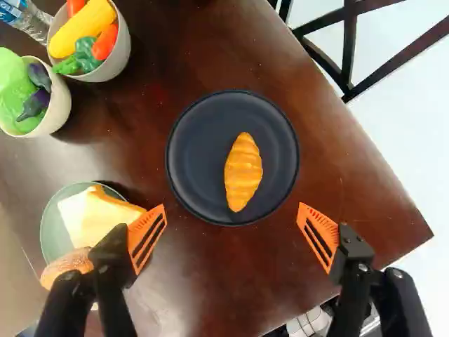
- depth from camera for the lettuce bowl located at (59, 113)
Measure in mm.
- around 337 mm
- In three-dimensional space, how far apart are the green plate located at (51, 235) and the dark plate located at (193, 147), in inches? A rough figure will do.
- around 15 in
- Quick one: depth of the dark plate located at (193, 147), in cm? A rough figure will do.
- around 34 cm
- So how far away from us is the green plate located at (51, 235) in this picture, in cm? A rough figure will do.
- around 37 cm
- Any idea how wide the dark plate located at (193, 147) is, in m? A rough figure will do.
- around 0.26 m
